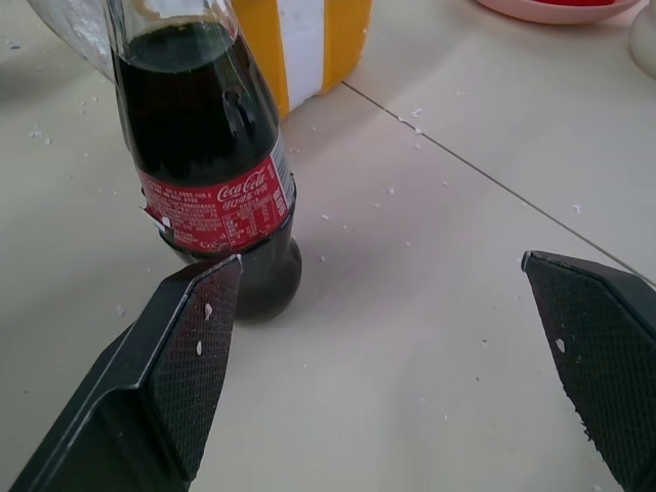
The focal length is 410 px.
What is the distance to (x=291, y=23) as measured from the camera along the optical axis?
228 mm

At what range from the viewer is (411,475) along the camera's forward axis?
176 mm

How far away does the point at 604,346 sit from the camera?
0.234 feet

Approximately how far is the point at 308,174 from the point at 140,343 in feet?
0.71

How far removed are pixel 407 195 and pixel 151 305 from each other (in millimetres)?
215

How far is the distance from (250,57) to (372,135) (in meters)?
0.18

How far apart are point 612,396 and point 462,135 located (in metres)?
0.26

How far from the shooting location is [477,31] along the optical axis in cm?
36.8

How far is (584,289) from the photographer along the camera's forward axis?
0.253 feet

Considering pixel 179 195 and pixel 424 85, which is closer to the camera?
pixel 179 195

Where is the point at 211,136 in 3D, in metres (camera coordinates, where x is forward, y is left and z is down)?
(0.116, 0.032, -0.031)

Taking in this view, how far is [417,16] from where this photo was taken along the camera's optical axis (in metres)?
0.37

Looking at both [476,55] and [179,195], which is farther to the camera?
[476,55]

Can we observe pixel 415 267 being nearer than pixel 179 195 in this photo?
No

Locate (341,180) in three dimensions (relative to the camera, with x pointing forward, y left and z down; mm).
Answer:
(268, -12, -42)

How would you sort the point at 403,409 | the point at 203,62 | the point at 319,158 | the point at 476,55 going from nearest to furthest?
1. the point at 203,62
2. the point at 403,409
3. the point at 319,158
4. the point at 476,55

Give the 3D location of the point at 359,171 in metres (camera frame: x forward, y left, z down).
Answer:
(0.273, -0.024, -0.049)

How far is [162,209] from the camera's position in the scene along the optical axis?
5.32 inches

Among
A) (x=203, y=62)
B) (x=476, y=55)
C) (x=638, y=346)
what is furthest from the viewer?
(x=476, y=55)

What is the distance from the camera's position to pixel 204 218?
133mm

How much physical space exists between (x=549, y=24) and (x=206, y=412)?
1.405ft

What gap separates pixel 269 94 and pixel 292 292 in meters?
0.11

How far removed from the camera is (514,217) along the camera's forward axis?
0.26 meters
